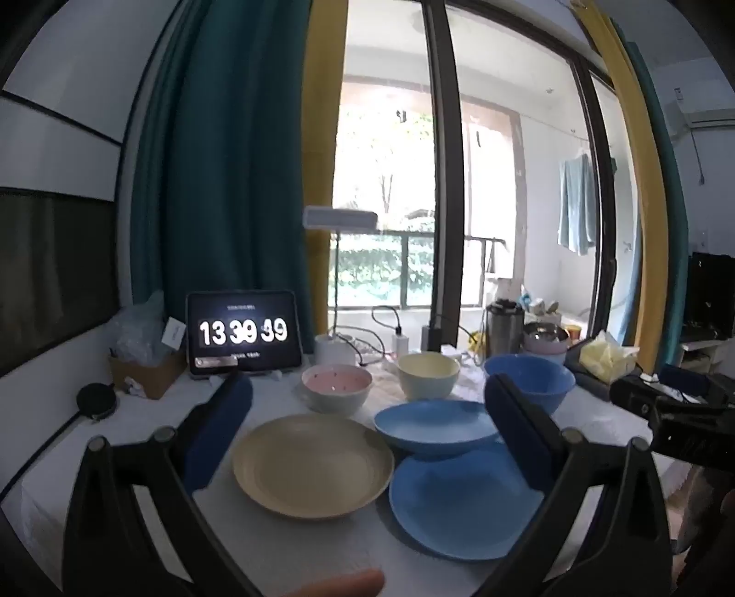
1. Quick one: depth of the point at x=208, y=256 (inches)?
21.6 inches
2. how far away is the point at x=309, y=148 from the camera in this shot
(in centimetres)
53.6 centimetres
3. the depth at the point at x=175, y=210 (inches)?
19.9 inches
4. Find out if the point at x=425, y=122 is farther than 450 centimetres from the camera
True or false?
False
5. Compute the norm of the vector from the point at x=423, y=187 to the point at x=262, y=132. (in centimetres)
182.2 centimetres
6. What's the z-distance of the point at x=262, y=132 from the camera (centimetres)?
50.7 centimetres
